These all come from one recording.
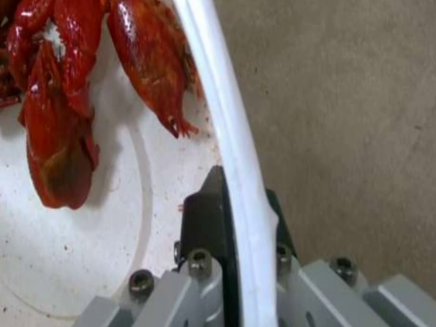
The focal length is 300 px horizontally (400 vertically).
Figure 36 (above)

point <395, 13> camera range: 63.5 cm
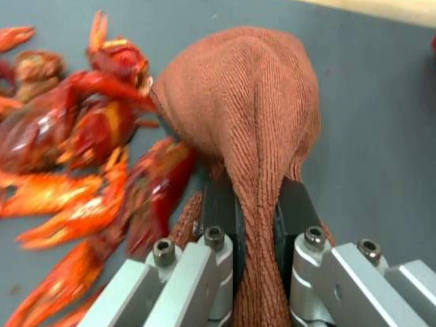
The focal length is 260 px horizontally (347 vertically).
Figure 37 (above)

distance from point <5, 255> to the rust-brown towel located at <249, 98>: 13.9 cm
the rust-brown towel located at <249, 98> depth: 12.1 cm
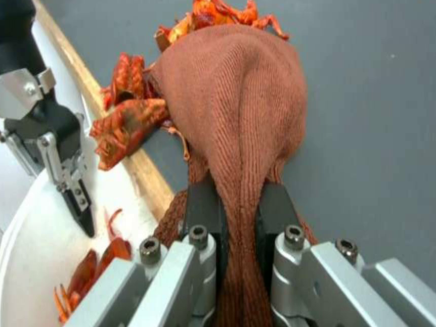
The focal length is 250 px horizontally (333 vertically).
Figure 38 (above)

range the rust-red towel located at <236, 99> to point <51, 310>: 23.5 cm
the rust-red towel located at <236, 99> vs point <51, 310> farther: point <51, 310>
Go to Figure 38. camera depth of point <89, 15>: 29.7 cm
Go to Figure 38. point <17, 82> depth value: 18.9 cm
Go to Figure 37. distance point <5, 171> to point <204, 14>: 21.3 cm
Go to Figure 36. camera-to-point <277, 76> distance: 70.0 cm
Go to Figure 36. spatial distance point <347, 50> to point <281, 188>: 26.8 cm
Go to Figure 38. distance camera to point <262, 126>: 12.3 cm
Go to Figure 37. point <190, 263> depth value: 7.7 cm
